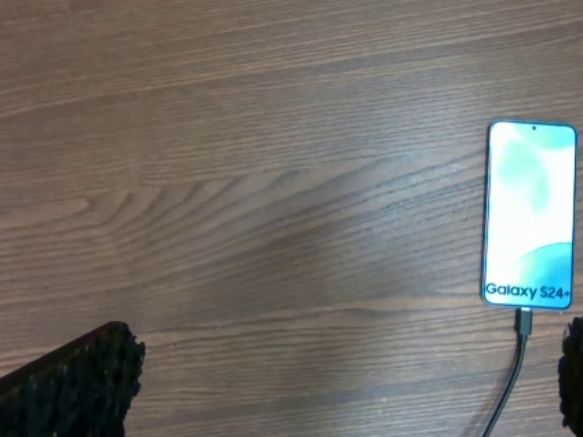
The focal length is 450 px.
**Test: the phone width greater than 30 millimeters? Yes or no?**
yes

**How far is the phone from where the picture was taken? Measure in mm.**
Looking through the camera, the phone is about 386 millimeters away.

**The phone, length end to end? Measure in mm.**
Along its longest axis, the phone measures 158 millimeters.

